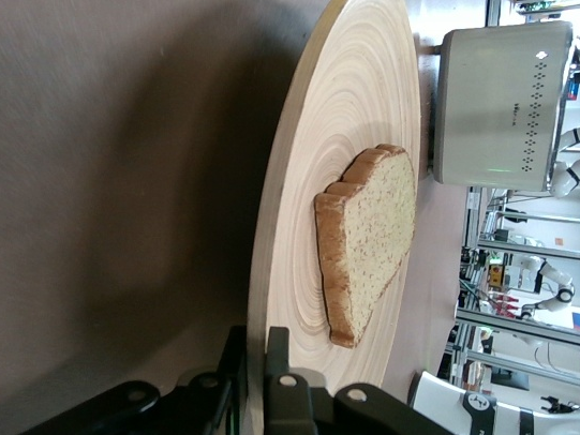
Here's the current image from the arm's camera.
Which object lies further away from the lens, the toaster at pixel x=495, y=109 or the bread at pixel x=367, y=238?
The toaster is further away.

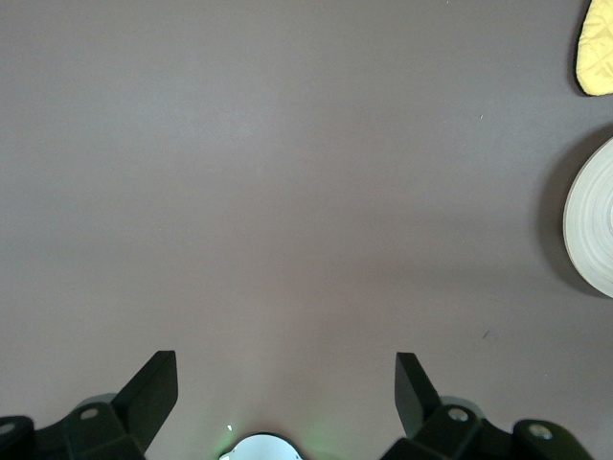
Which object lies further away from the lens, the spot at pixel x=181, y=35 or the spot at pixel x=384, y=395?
The spot at pixel x=384, y=395 is further away.

